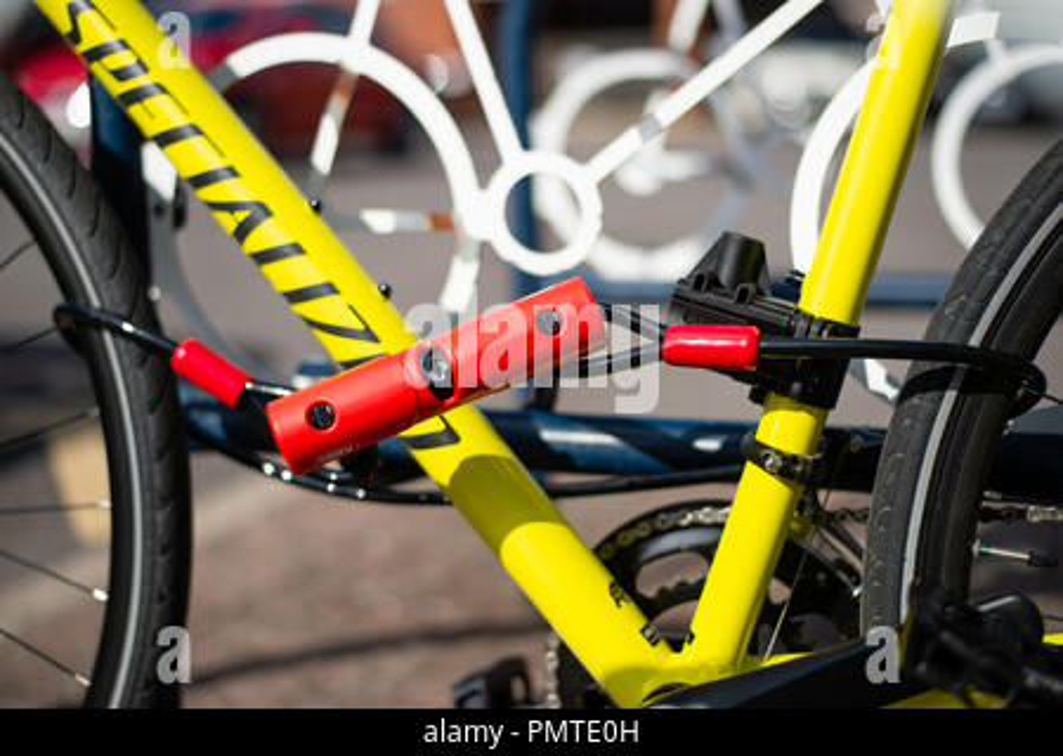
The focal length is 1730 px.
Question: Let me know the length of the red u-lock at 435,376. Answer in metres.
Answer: About 0.177 m

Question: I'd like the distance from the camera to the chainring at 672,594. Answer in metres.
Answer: About 0.984 m

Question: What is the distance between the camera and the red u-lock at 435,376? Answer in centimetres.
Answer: About 87.2 cm

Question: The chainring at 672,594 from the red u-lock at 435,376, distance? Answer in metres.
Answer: About 0.211 m

